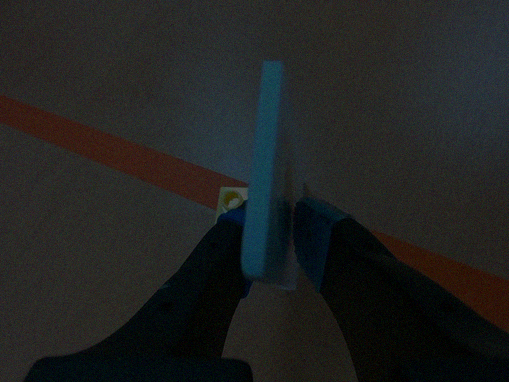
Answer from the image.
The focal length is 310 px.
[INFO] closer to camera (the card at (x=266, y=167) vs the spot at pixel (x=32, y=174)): The card at (x=266, y=167).
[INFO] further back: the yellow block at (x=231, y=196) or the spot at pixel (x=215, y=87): The spot at pixel (x=215, y=87).
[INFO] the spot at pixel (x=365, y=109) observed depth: 17.0 centimeters.
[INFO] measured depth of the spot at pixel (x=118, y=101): 20.7 centimeters.
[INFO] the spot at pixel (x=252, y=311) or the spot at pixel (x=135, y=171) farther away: The spot at pixel (x=135, y=171).
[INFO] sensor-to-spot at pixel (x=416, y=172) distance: 15.2 centimeters.
